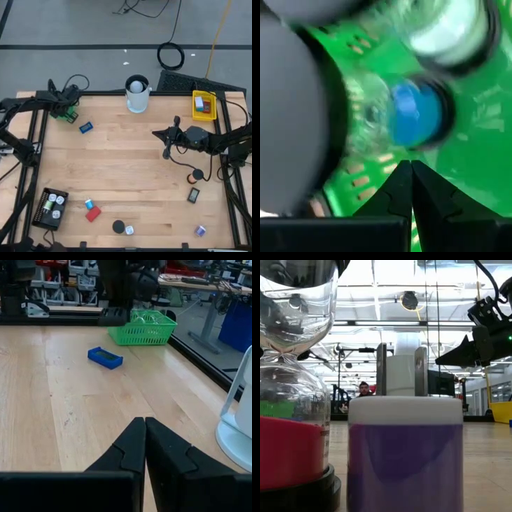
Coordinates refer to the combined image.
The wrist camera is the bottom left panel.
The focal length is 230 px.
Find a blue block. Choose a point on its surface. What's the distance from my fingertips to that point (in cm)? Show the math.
Where the fingertips would meet: pixel (144, 427), depth ≈ 10.9 cm
Blue block: pixel (105, 357), depth ≈ 44.2 cm
Forward = object depth - fingertip depth = 44.2 - 10.9 = 33.3 cm
Right of the fingertips ≈ -4.2 cm
Down from the fingertips ≈ -8.0 cm
Distance = √(forward² + right² + down²) = √(33.3² + (-4.2)² + (-8.0)²) = 34.5 cm
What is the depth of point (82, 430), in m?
0.286
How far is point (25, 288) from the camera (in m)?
0.540
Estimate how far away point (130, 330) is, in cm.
50.2
